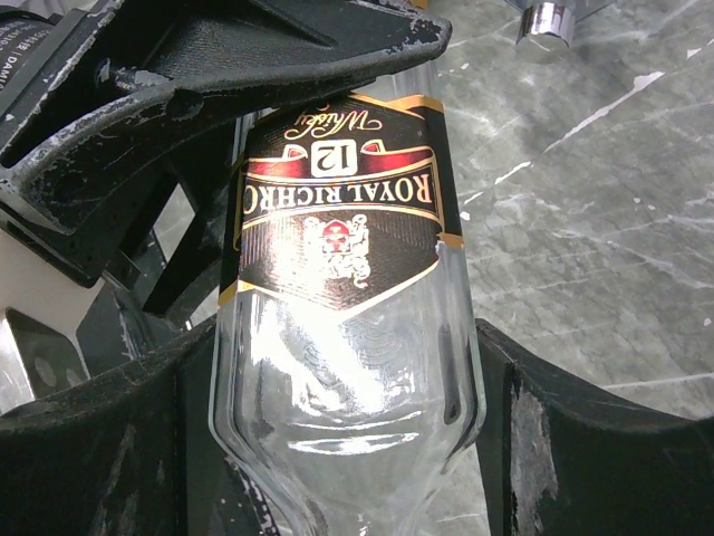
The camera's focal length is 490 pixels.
> Which object has the greater depth, pixel (196, 462) or pixel (518, 319)?
pixel (518, 319)
> Is pixel (692, 315) located more distant from the camera compared to pixel (427, 479)?
yes
> How far off is pixel (618, 25) from whoever took this picture?
around 36.1 centimetres
> Tell me the distance between the camera and pixel (19, 213).
around 11.4 centimetres
> Say the depth of pixel (423, 433).
around 10.5 centimetres
